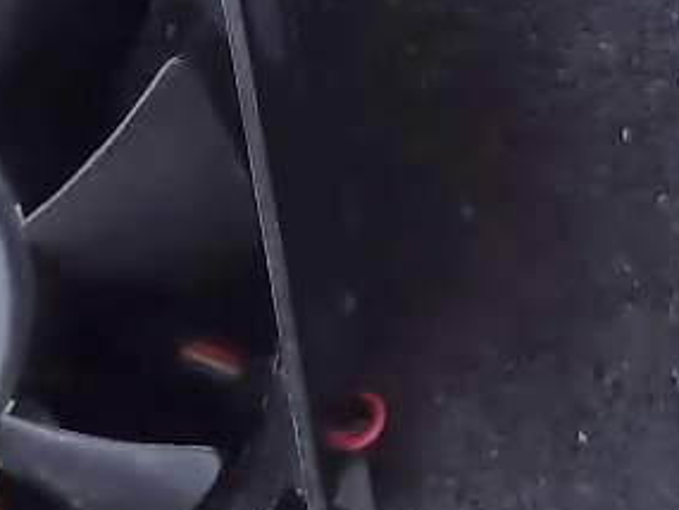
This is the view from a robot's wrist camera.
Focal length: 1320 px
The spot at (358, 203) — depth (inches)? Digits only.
5.8
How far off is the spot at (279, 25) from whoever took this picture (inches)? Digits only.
5.0
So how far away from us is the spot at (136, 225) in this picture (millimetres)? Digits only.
121
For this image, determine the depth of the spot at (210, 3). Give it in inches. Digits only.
4.5
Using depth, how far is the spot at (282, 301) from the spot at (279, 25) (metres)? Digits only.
0.030
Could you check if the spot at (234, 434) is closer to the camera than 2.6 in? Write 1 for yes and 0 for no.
0
